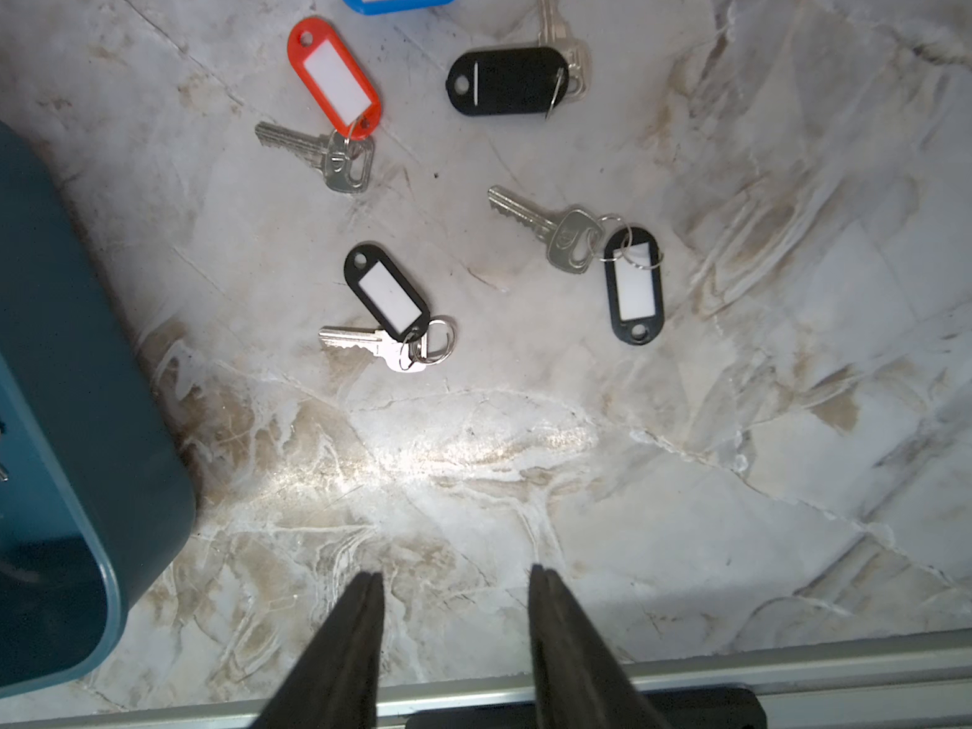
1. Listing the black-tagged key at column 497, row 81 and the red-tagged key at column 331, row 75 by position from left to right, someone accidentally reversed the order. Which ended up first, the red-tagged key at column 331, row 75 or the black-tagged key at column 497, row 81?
the black-tagged key
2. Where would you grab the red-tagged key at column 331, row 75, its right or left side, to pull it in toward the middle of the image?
right
